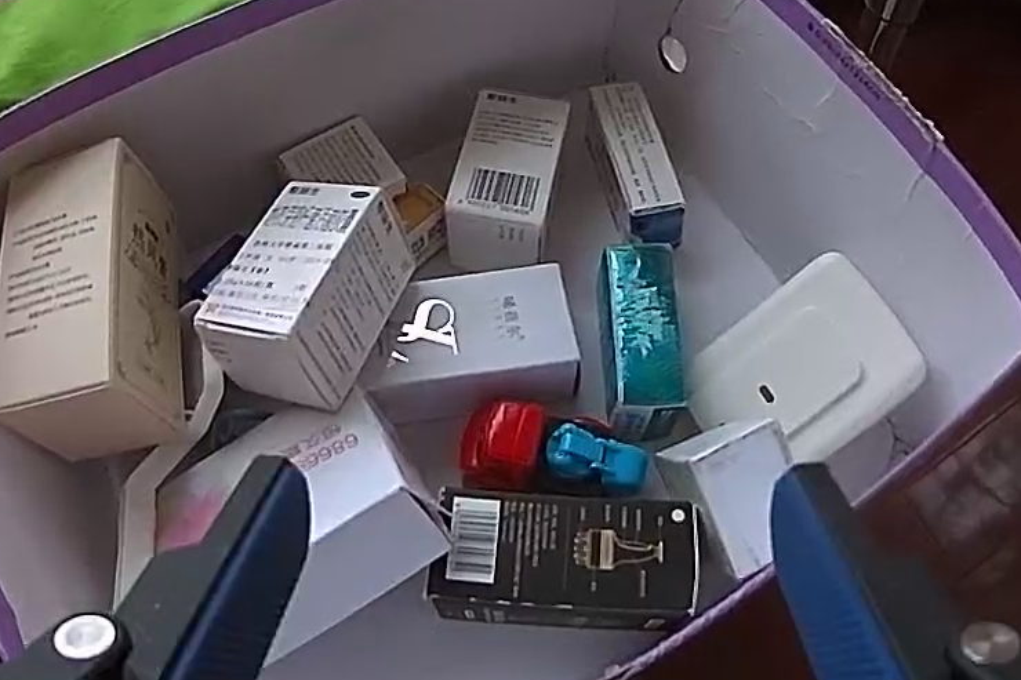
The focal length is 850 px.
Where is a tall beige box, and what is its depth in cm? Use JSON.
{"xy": [76, 300], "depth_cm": 23.7}
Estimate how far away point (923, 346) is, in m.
0.29
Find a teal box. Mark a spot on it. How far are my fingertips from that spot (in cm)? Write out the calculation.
Where the fingertips would meet: at (549, 479), depth ~ 12.9 cm
Teal box: at (642, 319), depth ~ 31.0 cm
Ahead = object depth - fingertip depth = 31.0 - 12.9 = 18.1 cm
Right of the fingertips ~ 3.5 cm
Down from the fingertips ~ -0.9 cm
Distance = sqrt(ahead**2 + right**2 + down**2) = sqrt(18.1**2 + 3.5**2 + (-0.9)**2) = 18.5 cm
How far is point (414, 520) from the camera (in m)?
0.23
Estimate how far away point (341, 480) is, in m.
0.24
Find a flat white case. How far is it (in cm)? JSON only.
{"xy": [806, 355], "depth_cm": 29.7}
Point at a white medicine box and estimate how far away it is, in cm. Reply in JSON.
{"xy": [308, 300], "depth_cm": 24.7}
